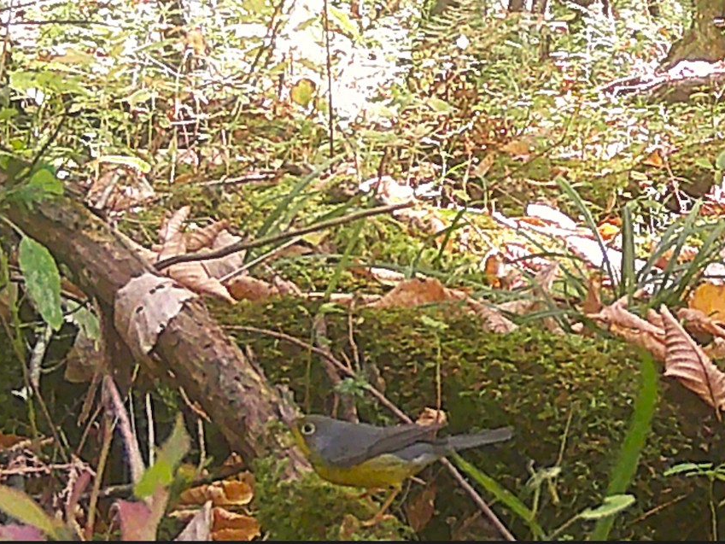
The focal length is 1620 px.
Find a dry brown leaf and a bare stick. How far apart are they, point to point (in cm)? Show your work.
Dry brown leaf: at (695, 365), depth: about 107.1 cm
Bare stick: at (277, 236), depth: about 112.8 cm
Offset in the image plane: about 29.2 cm
Depth offset = 112.8 - 107.1 = 5.7 cm
Distance = sqrt(offset in the image plane^2 + depth offset^2) = sqrt(29.2^2 + 5.7^2) = 29.8 cm
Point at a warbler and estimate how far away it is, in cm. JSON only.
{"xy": [378, 452], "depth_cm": 84.9}
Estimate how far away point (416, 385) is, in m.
1.103
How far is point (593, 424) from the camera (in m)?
1.036
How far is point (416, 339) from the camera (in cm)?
113.1
